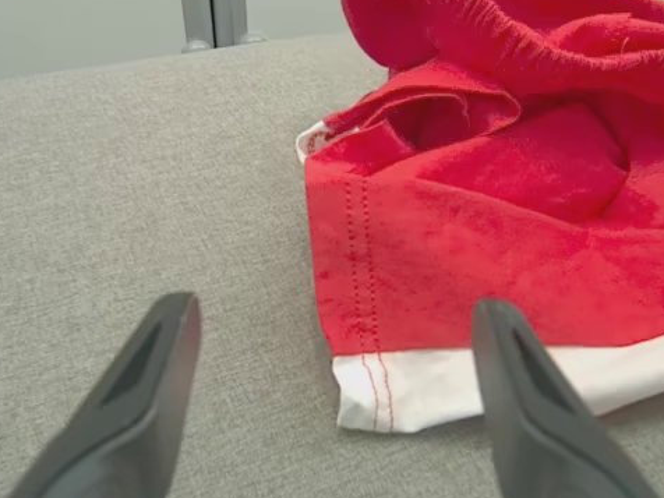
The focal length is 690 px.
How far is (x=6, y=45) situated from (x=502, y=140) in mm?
655

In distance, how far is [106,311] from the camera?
23.8cm

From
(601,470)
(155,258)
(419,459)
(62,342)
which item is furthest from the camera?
(155,258)

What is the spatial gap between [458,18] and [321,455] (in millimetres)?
150

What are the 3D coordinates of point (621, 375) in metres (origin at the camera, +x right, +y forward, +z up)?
(0.090, 0.213, -0.040)

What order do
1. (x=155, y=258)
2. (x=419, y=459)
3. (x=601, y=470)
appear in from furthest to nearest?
(x=155, y=258)
(x=419, y=459)
(x=601, y=470)

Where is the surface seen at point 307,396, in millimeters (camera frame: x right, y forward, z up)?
(-8, 214, -47)

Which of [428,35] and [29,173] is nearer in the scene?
[428,35]

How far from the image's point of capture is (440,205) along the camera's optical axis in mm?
217

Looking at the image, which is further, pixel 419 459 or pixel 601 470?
pixel 419 459

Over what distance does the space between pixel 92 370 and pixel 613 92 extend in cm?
20.7

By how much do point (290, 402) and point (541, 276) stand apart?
0.295ft

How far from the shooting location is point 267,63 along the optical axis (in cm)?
41.8

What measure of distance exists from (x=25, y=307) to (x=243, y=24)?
648 mm

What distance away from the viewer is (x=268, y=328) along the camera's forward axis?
0.235 metres

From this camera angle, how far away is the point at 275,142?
0.332 meters

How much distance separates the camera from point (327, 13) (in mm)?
849

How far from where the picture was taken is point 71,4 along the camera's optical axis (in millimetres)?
729

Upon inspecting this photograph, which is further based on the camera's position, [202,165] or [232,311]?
[202,165]

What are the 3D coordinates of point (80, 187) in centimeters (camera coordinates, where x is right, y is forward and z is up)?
(-11.1, 29.9, 2.7)

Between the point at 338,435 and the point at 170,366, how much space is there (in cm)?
12.4

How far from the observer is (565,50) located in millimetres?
238

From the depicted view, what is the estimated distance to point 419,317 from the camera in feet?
0.686
